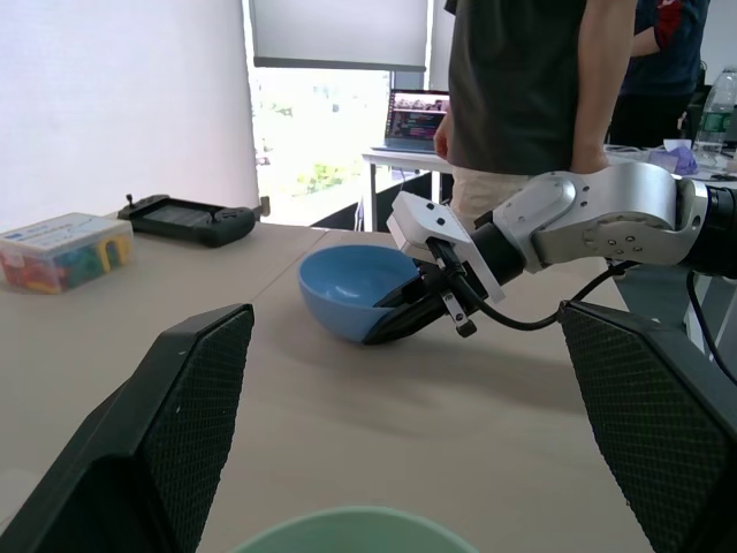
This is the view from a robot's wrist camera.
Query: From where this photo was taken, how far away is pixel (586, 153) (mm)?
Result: 877mm.
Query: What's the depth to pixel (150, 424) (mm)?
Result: 60mm.
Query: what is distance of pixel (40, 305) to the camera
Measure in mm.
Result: 496mm.
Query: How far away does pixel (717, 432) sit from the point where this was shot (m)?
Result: 0.059m.
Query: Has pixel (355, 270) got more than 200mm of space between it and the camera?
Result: Yes.
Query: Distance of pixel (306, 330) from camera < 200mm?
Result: No.
